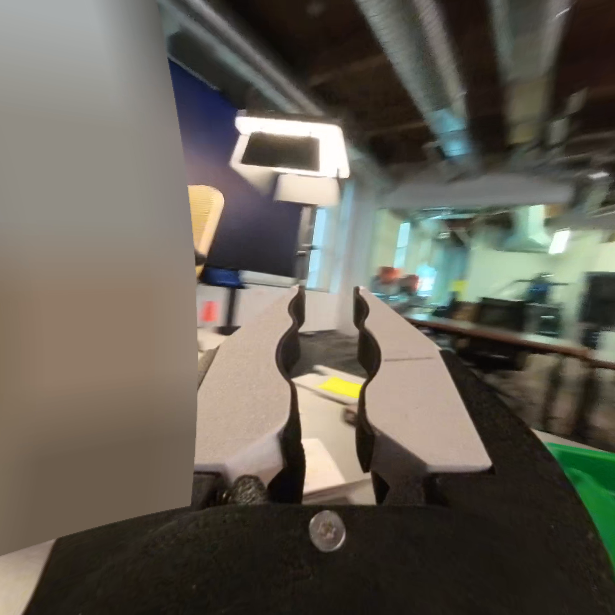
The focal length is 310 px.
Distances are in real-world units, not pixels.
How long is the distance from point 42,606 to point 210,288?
3528 millimetres

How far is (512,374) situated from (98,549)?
445.3 cm

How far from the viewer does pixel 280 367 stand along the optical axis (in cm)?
8.9

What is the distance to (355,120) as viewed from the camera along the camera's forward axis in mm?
4408

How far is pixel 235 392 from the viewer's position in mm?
82

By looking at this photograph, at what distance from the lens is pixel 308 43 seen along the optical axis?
333.7 centimetres

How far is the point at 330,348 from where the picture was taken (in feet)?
14.39

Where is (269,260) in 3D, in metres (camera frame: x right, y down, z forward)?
(-0.272, -0.337, 2.304)

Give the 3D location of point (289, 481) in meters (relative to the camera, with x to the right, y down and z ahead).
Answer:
(-0.015, 0.151, 0.263)

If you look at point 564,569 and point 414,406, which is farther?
point 414,406

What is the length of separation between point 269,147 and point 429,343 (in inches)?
25.58

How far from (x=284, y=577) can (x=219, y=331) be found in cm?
159.6

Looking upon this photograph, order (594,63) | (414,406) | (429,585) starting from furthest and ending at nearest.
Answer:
(594,63) > (414,406) > (429,585)

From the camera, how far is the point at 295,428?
2.96 inches

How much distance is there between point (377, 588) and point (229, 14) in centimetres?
351.6

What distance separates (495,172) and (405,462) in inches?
218.25

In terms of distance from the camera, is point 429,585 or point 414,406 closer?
point 429,585

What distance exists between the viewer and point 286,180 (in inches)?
35.72

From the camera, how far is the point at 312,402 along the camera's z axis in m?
0.50

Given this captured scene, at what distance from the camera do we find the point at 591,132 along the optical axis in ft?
11.79

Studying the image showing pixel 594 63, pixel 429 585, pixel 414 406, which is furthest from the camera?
pixel 594 63

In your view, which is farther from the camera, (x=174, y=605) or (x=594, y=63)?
(x=594, y=63)

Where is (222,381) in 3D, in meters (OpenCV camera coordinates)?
(-0.023, 0.020, 0.085)
